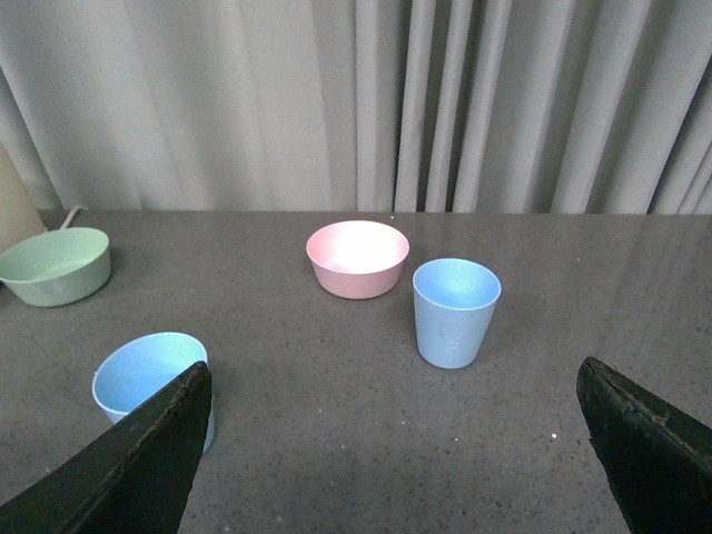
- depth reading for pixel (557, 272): 560 millimetres.
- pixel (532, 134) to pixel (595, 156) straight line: 99 millimetres.
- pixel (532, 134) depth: 633 millimetres.
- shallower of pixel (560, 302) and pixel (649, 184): Pixel (560, 302).
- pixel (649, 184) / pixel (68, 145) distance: 890 millimetres.
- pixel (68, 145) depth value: 685 millimetres.
